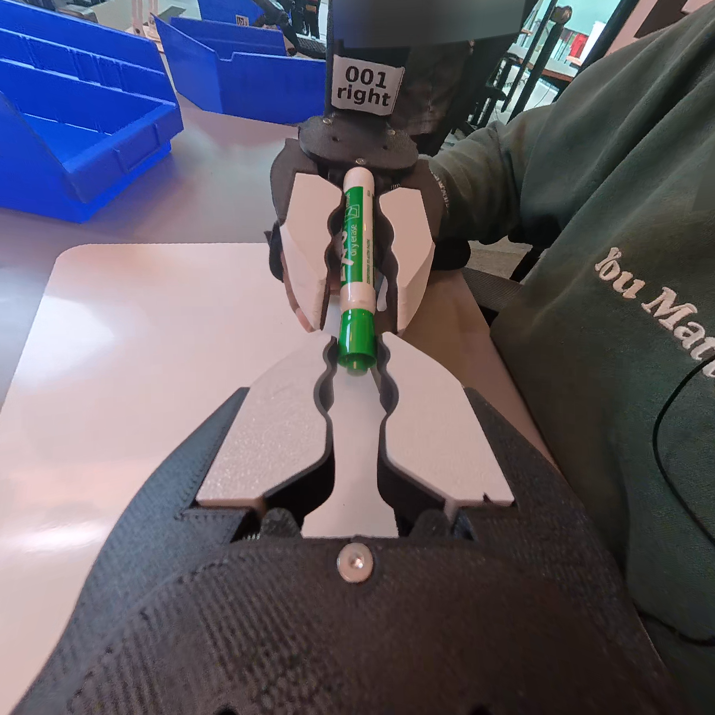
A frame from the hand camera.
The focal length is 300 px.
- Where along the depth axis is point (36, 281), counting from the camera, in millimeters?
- Approximately 235 millimetres.
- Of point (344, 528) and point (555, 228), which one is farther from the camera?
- Point (555, 228).
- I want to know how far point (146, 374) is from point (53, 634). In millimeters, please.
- Approximately 134 millimetres.
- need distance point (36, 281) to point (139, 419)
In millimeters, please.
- Approximately 158 millimetres.
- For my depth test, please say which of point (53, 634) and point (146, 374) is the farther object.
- Point (146, 374).
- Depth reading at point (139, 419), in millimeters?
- Approximately 188 millimetres.
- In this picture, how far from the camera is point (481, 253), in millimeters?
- Approximately 1655 millimetres.
